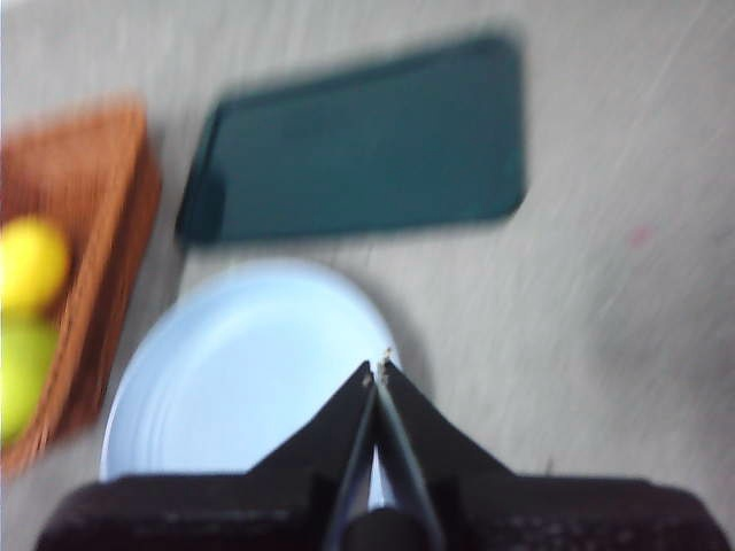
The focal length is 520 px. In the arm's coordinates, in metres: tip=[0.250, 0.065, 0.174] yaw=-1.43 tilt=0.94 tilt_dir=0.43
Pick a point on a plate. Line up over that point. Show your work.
Plate: at (246, 358)
Where the gripper would land: (495, 488)
Offset right in the image ≈ -0.154 m
Offset up in the image ≈ 0.083 m
Image right, in the arm's axes = (cos(yaw), sin(yaw)) = (cos(-1.43), sin(-1.43)) = (0.140, -0.990)
Image up, in the arm's axes = (-sin(yaw), cos(yaw)) = (0.990, 0.140)
Move = offset right × image right + offset up × image up = -0.154 × (0.140, -0.990) + 0.083 × (0.990, 0.140) = (0.061, 0.164) m
Goal = tip + move = (0.250, 0.065) + (0.061, 0.164) = (0.311, 0.229) m
Length of the move = √(0.061² + 0.164²) = 0.175 m
Lined up before moving (within 0.02 m)? 0.175 ≥ 0.02, so no
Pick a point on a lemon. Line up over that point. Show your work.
Lemon: at (35, 249)
Where the gripper would land: (495, 488)
Offset right in the image ≈ -0.327 m
Offset up in the image ≈ 0.176 m
Image right, in the arm's axes = (cos(yaw), sin(yaw)) = (cos(-1.43), sin(-1.43)) = (0.140, -0.990)
Image up, in the arm's axes = (-sin(yaw), cos(yaw)) = (0.990, 0.140)
Move = offset right × image right + offset up × image up = -0.327 × (0.140, -0.990) + 0.176 × (0.990, 0.140) = (0.128, 0.348) m
Goal = tip + move = (0.250, 0.065) + (0.128, 0.348) = (0.378, 0.413) m
Length of the move = √(0.128² + 0.348²) = 0.371 m
Lined up before moving (within 0.02 m)? 0.371 ≥ 0.02, so no
